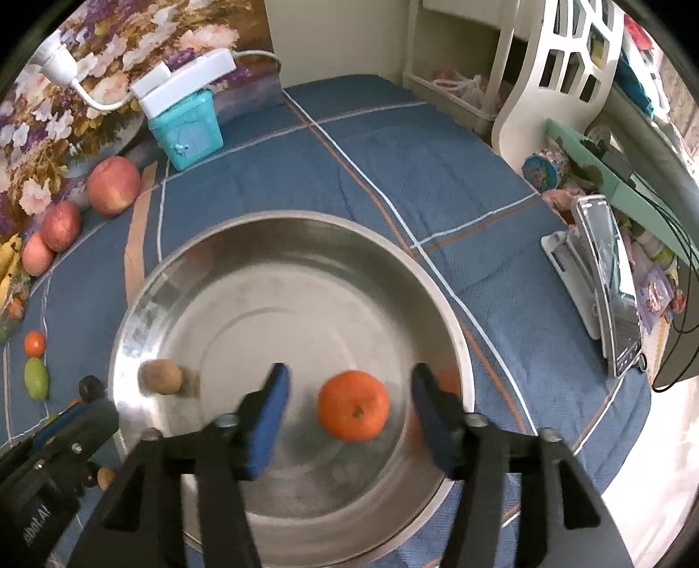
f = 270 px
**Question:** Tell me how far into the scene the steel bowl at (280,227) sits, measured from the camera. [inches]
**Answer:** Estimated at 7.1 inches.

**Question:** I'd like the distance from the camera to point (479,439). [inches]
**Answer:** Approximately 2.5 inches.

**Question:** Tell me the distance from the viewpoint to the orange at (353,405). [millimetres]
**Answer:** Close to 127 millimetres.

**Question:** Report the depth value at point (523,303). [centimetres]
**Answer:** It's about 18.4 centimetres away.

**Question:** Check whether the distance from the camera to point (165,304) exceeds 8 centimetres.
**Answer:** yes

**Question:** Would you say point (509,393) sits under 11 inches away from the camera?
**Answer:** yes

